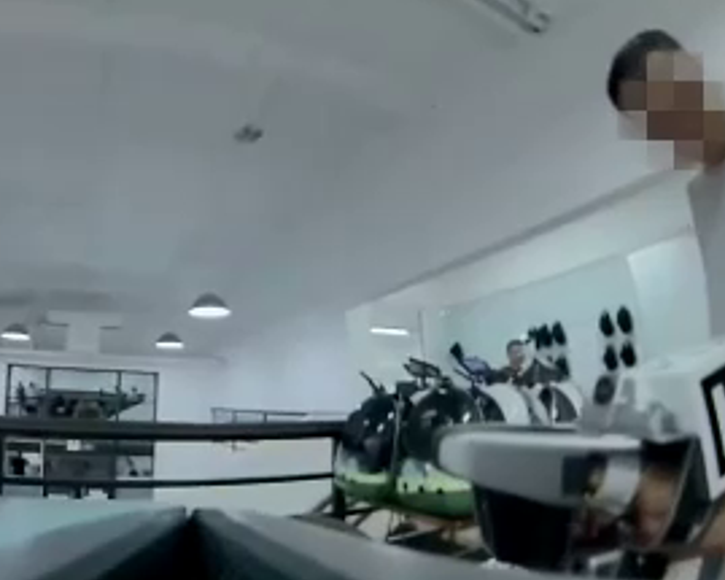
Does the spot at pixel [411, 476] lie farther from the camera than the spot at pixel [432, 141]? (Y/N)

N.

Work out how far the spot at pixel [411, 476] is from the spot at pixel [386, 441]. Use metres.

0.18m.

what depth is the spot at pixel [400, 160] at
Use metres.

4.04m.

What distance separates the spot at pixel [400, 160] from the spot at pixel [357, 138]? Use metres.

0.48m.

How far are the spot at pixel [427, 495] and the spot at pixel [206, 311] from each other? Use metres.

4.26m.

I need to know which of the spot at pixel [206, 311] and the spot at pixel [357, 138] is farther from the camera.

The spot at pixel [206, 311].

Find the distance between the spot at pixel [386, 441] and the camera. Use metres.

1.53m.

